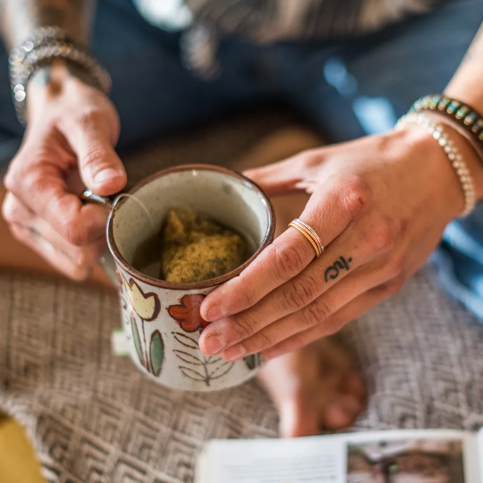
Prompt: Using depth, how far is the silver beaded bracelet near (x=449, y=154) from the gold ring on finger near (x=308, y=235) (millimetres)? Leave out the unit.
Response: 118

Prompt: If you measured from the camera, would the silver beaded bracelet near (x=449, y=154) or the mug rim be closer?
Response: mug rim

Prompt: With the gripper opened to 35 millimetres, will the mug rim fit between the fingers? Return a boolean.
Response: False

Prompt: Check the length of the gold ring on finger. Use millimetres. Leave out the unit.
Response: 21

